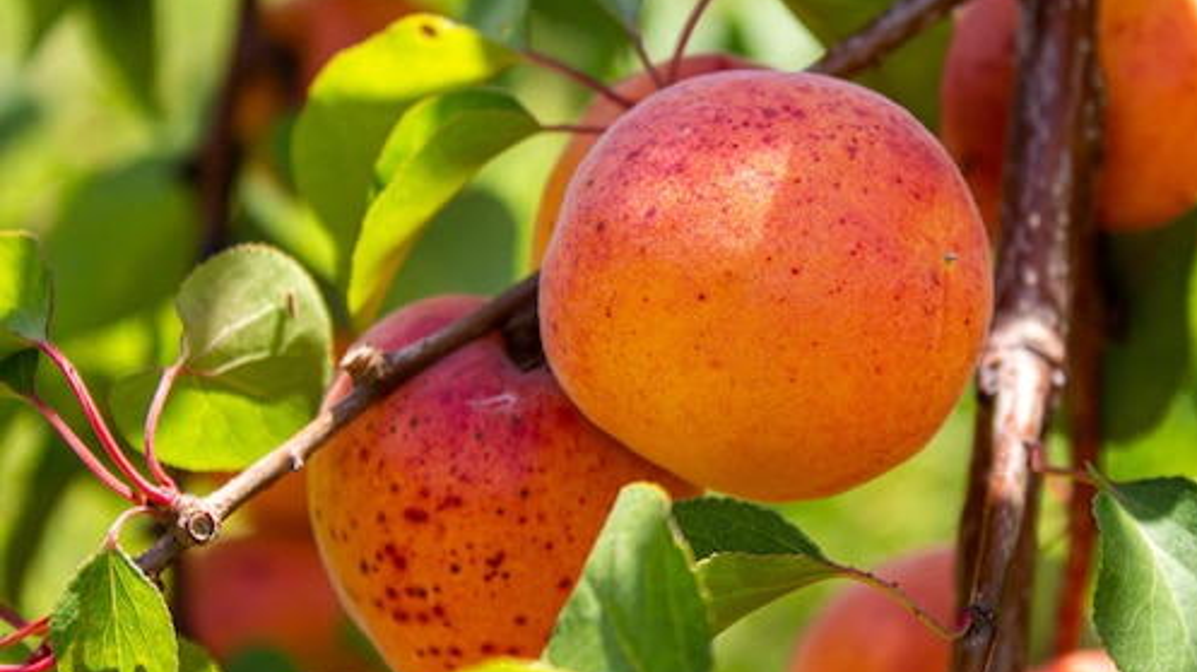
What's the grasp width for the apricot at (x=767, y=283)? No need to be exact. around 4cm
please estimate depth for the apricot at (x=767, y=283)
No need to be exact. around 30cm
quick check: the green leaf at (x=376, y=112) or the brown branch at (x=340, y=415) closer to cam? the brown branch
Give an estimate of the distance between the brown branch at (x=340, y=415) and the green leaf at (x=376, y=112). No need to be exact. around 6cm
